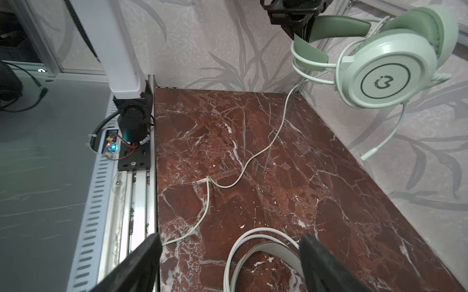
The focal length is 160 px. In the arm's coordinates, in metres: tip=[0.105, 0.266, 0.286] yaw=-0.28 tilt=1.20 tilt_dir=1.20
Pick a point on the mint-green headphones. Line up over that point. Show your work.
Mint-green headphones: pixel (390, 66)
Spot straight below the gripper: (194, 283)
Gap right in the picture ~ 0.219 m
Gap up in the picture ~ 0.197 m
Picture right, in the arm's axes = (cos(yaw), sin(yaw)) = (cos(-0.28), sin(-0.28)) = (0.961, -0.276)
Picture up, in the arm's axes = (-sin(yaw), cos(yaw)) = (0.276, 0.961)
Move = gap right * picture right + gap up * picture up = 0.219 * (0.961, -0.276) + 0.197 * (0.276, 0.961) = (0.265, 0.129) m
Goal = tip + move = (0.105, 0.266) + (0.265, 0.129) = (0.370, 0.395) m
Length of the move = sqrt(0.265**2 + 0.129**2) = 0.295 m
Already lined up (within 0.02 m)? 0.295 >= 0.02, so no
